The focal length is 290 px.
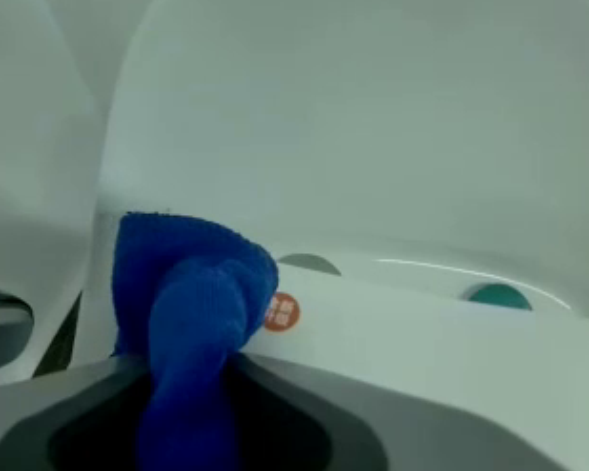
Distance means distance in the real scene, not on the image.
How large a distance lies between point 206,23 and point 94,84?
527 mm

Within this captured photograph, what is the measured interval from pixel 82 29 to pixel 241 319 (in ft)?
1.879

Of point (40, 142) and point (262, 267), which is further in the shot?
point (40, 142)

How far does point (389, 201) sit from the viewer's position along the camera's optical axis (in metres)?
0.164

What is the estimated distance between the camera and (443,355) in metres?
0.147

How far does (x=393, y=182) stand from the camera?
0.158 m

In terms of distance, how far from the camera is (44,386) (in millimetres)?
55

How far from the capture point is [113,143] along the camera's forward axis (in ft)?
0.431

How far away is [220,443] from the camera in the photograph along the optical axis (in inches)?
3.39

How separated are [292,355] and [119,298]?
8.7cm

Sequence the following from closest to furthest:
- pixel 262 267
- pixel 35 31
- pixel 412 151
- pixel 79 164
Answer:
pixel 262 267
pixel 412 151
pixel 35 31
pixel 79 164

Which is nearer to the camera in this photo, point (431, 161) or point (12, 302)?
point (12, 302)

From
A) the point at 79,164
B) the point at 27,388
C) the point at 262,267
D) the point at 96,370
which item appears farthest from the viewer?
the point at 79,164

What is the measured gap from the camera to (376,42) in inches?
4.76

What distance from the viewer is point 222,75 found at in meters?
0.127

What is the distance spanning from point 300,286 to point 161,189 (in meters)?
0.096

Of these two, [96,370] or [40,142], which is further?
[40,142]

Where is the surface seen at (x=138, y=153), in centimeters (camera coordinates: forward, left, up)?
(13.8, 8.4, 4.6)

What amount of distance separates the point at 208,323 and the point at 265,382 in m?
0.027

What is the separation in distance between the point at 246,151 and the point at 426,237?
0.114m

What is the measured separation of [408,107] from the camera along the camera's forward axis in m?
0.137

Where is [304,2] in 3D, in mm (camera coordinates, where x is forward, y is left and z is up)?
(110, -11, 103)

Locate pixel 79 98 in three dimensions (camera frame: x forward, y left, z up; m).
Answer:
(0.435, 0.424, 0.288)
